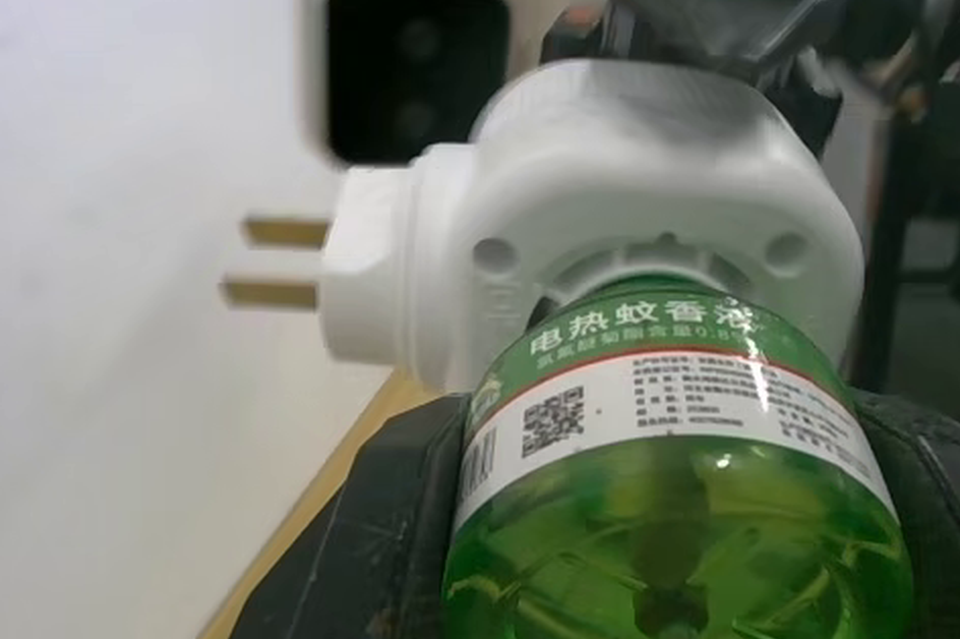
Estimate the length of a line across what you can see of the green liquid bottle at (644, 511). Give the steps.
Physical size ≈ 3.7 cm
Endpoints: (458, 511), (893, 511)
Size in the image = 893 - 458 = 435 px
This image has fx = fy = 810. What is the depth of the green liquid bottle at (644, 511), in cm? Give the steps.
Depth = focal length · physical size / size in the image = 810 · 3.7 / 435 = 6.9 cm
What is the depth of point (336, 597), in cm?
6.1
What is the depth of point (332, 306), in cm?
10.5
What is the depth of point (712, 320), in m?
0.076
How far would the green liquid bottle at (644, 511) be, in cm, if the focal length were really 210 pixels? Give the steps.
Depth = focal length · physical size / size in the image = 210 · 3.7 / 435 = 1.8 cm
